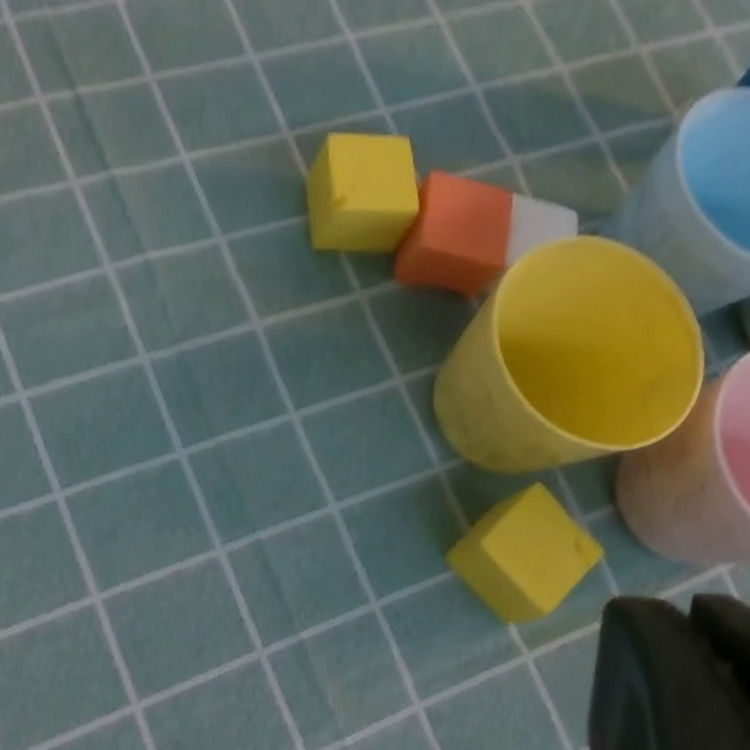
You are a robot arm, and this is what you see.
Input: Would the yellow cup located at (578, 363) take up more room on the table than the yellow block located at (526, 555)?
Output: yes
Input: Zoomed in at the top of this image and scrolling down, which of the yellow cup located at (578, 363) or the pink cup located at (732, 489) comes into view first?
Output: the yellow cup
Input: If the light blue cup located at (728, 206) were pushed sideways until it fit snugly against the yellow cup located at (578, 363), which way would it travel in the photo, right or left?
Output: left
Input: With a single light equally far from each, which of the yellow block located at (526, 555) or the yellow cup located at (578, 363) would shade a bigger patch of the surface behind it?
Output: the yellow cup
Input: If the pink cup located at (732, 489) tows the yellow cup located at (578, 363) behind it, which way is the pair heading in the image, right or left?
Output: right
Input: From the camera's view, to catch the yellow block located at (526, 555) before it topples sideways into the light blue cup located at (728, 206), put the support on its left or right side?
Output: right
